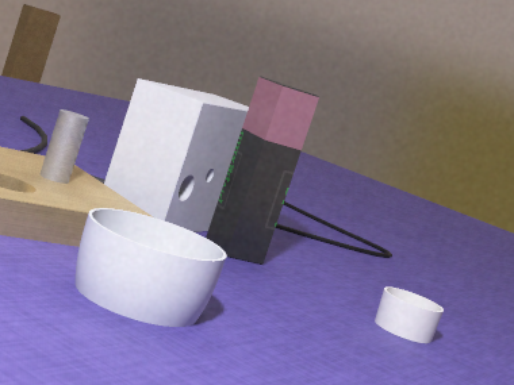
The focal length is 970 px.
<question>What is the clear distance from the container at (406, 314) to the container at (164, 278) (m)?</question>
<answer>roughly 0.130 m</answer>
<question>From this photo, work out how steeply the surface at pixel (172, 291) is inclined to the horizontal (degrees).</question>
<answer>roughly 85°</answer>
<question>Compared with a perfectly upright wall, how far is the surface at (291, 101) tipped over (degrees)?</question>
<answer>roughly 0°</answer>
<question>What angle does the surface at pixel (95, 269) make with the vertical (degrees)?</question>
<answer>roughly 7°</answer>
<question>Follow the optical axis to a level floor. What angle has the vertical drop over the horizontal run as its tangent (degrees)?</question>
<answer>roughly 8°</answer>
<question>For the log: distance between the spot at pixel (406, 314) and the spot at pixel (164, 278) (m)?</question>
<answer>roughly 0.177 m</answer>
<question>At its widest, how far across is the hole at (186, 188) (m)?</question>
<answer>roughly 0.017 m</answer>
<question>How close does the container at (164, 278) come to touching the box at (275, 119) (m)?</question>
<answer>roughly 0.118 m</answer>
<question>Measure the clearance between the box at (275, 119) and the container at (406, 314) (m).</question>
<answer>roughly 0.077 m</answer>
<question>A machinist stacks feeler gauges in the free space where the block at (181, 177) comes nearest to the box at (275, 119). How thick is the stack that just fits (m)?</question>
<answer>roughly 0.011 m</answer>
